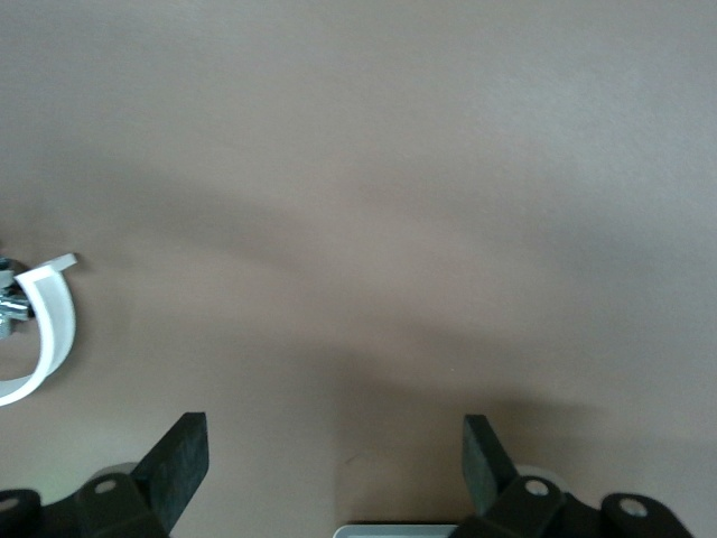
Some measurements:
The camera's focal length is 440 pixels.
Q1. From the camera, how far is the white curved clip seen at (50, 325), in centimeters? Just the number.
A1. 29.5

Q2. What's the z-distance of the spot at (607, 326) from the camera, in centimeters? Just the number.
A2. 32.8

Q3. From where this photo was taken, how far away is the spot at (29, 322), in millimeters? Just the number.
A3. 318

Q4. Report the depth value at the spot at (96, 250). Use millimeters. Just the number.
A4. 298

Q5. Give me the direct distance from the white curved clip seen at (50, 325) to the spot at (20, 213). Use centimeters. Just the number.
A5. 7.8

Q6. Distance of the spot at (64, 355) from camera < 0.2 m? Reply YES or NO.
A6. NO

